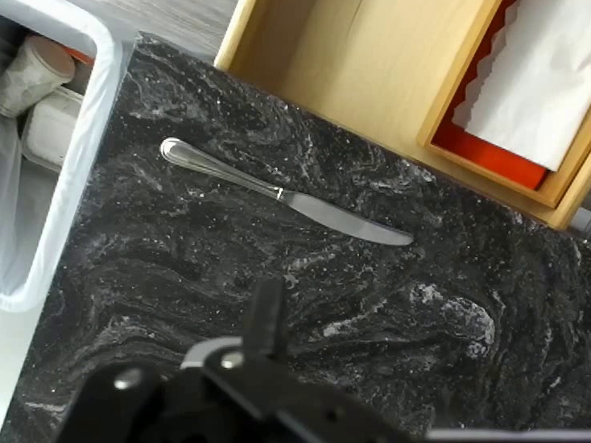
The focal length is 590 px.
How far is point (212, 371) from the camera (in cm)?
11.2
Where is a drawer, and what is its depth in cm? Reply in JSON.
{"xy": [356, 31], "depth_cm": 62.2}
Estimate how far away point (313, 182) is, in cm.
51.2
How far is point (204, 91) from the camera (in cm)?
49.2
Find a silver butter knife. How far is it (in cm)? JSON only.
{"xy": [181, 152], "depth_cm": 50.4}
